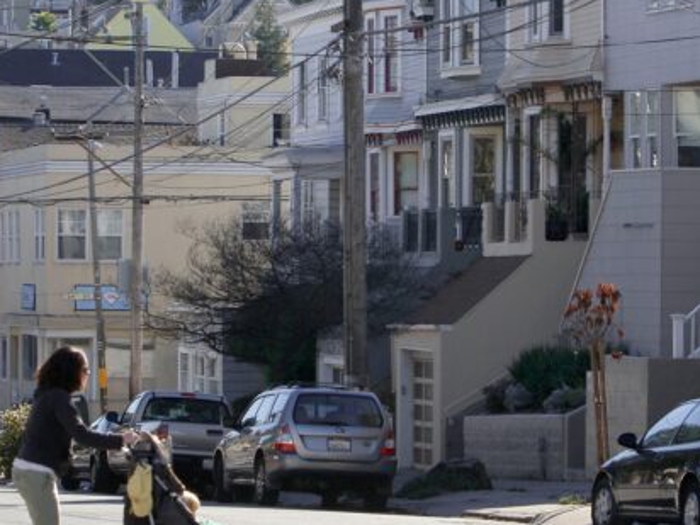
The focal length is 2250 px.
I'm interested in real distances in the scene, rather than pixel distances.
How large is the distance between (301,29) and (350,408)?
27.2 metres

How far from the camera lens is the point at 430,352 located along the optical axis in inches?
1615

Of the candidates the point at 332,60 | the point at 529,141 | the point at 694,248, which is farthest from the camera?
the point at 332,60

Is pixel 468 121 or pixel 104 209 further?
pixel 104 209

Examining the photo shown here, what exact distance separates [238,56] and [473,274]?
117 feet

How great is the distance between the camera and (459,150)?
154ft

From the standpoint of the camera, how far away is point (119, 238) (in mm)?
67490

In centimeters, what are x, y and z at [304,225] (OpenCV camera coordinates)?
(-93, -77, 4626)

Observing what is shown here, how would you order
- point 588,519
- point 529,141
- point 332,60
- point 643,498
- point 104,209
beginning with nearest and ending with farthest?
point 643,498
point 588,519
point 529,141
point 332,60
point 104,209

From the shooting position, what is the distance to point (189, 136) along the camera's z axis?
72.2 m

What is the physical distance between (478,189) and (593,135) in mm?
5504

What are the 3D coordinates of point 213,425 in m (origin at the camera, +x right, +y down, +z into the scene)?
(-2.18, 2.59, 35.81)

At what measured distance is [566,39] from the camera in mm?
41211

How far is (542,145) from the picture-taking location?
140 ft

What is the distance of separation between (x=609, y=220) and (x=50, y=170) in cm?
3328

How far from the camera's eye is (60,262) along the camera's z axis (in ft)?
223

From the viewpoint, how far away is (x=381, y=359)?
155 ft

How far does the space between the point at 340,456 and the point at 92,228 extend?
26.9m

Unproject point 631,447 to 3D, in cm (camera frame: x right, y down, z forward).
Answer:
(287, 189, 2295)

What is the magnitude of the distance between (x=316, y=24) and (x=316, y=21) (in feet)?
0.47

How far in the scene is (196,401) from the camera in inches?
1426

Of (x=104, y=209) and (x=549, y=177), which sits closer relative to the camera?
(x=549, y=177)
